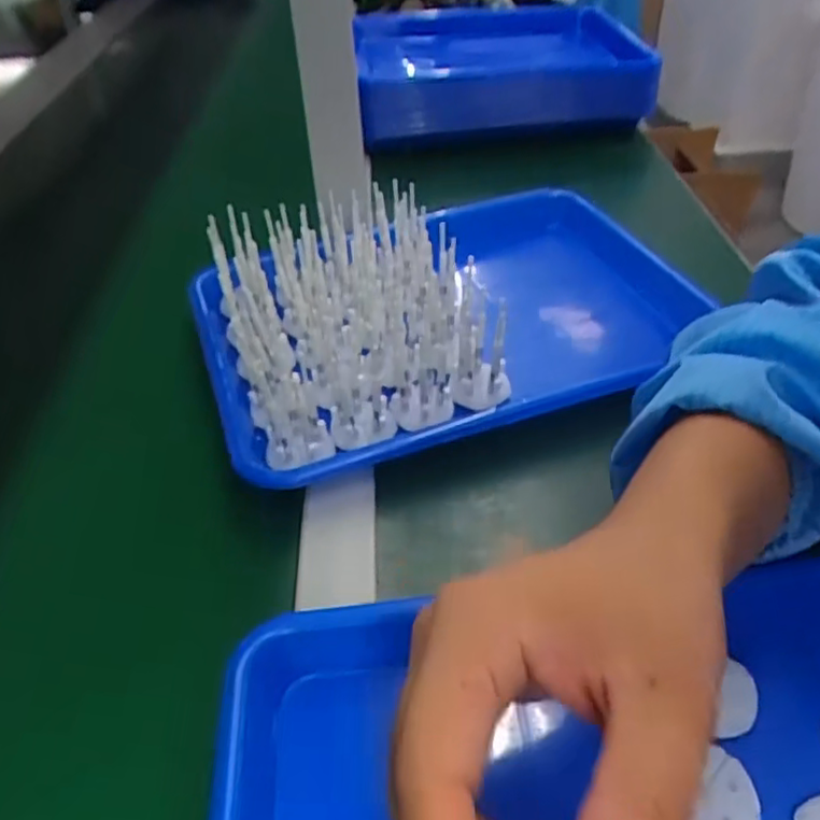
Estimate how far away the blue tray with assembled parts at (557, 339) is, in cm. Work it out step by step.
Edge pixels: (219, 419), (707, 296)
Physical span ≈ 35.2 cm
Span in the image = √((707 − 219)² + (419 − 296)²) = 503 px
Focal length ≈ 720 px
Depth = focal length × physical span ÷ span in the image = 720 × 35.2 ÷ 503 = 50.4 cm
